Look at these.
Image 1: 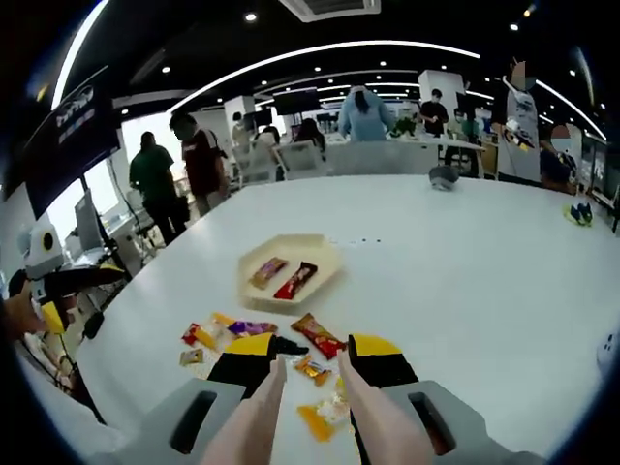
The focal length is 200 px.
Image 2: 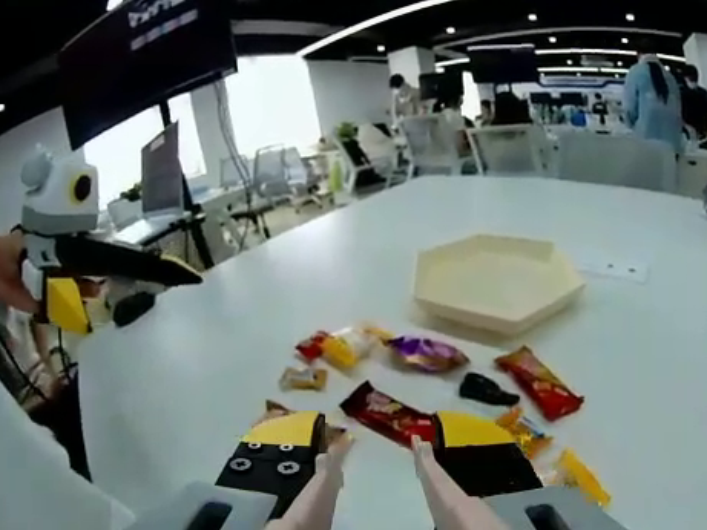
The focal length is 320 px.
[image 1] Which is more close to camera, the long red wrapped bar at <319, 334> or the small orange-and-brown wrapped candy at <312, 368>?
the small orange-and-brown wrapped candy

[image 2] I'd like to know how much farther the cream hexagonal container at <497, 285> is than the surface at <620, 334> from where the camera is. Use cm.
13.3 cm

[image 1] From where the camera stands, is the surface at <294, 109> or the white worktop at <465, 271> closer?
the white worktop at <465, 271>

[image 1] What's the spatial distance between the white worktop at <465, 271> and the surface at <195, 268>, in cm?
62.4 cm

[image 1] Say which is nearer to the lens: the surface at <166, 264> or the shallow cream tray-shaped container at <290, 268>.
the shallow cream tray-shaped container at <290, 268>

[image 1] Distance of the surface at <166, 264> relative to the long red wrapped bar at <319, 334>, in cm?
53.0 cm

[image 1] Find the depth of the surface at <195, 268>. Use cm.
47.3 cm

